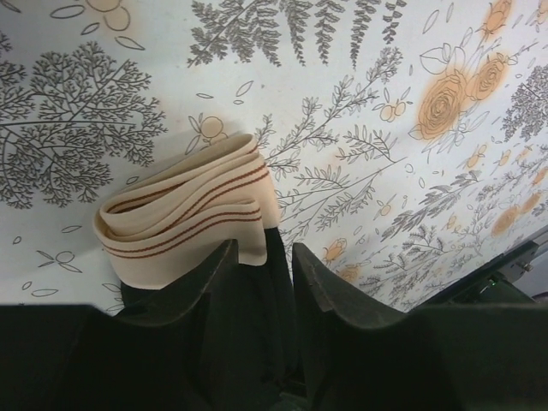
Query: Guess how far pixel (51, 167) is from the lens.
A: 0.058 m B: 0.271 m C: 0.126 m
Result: C
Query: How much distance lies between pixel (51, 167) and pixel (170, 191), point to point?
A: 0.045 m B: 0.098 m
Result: A
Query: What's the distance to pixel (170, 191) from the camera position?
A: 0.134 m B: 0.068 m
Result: A
